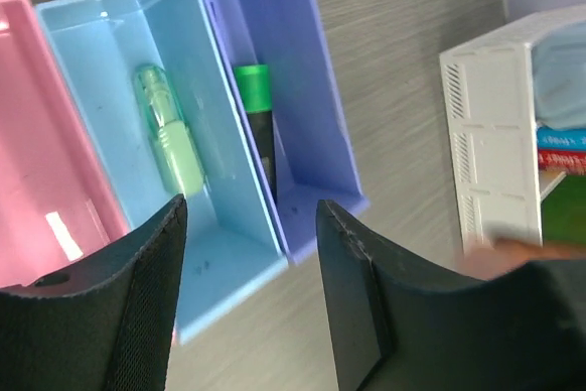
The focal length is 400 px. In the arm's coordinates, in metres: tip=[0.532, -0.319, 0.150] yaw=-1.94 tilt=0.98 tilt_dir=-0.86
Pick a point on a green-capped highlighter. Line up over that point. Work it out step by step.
Green-capped highlighter: at (170, 140)
Going straight down, the gripper lands at: (143, 172)
Offset right in the image ≈ 0.013 m
Offset up in the image ≈ 0.021 m
Image right, in the arm's axes = (cos(yaw), sin(yaw)) = (cos(-1.94), sin(-1.94)) = (-0.361, -0.933)
Image up, in the arm's axes = (-sin(yaw), cos(yaw)) = (0.933, -0.361)
Move = offset right × image right + offset up × image up = 0.013 × (-0.361, -0.933) + 0.021 × (0.933, -0.361) = (0.015, -0.020) m
Target = tip + move = (0.532, -0.319) + (0.015, -0.020) = (0.547, -0.339) m
Length of the move = √(0.015² + (-0.020)²) = 0.025 m
Lined up before moving (within 0.02 m)? 0.025 ≥ 0.02, so no
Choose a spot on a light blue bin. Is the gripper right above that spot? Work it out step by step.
Light blue bin: at (108, 32)
Going straight down, the gripper lands at: (143, 172)
Offset right in the image ≈ -0.021 m
Offset up in the image ≈ 0.085 m
Image right, in the arm's axes = (cos(yaw), sin(yaw)) = (cos(-1.94), sin(-1.94)) = (-0.361, -0.933)
Image up, in the arm's axes = (-sin(yaw), cos(yaw)) = (0.933, -0.361)
Move = offset right × image right + offset up × image up = -0.021 × (-0.361, -0.933) + 0.085 × (0.933, -0.361) = (0.087, -0.011) m
Target = tip + move = (0.532, -0.319) + (0.087, -0.011) = (0.619, -0.330) m
Length of the move = √(0.087² + (-0.011)²) = 0.088 m
Lined up (within 0.02 m)? 0.088 ≥ 0.02, so no
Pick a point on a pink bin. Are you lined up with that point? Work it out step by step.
Pink bin: at (29, 206)
Going straight down, the gripper lands at: (143, 172)
Offset right in the image ≈ -0.064 m
Offset up in the image ≈ -0.014 m
Image right, in the arm's axes = (cos(yaw), sin(yaw)) = (cos(-1.94), sin(-1.94)) = (-0.361, -0.933)
Image up, in the arm's axes = (-sin(yaw), cos(yaw)) = (0.933, -0.361)
Move = offset right × image right + offset up × image up = -0.064 × (-0.361, -0.933) + (-0.014) × (0.933, -0.361) = (0.010, 0.065) m
Target = tip + move = (0.532, -0.319) + (0.010, 0.065) = (0.542, -0.254) m
Length of the move = √(0.010² + 0.065²) = 0.066 m
Lined up (within 0.02 m)? 0.066 ≥ 0.02, so no
